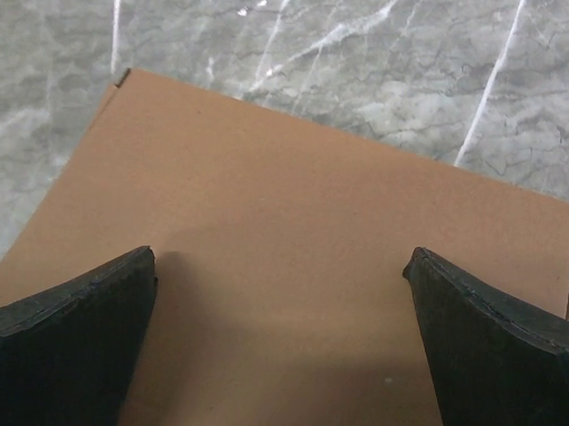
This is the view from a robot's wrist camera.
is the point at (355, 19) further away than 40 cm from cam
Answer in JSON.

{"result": false}

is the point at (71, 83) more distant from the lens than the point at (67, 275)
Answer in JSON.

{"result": true}

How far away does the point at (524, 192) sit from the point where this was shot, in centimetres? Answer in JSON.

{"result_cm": 15.9}

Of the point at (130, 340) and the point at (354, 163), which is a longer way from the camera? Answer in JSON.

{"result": "point at (354, 163)"}

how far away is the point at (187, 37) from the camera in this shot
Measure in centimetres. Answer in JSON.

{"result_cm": 22.6}

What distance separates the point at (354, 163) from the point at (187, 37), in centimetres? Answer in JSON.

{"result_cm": 12.0}

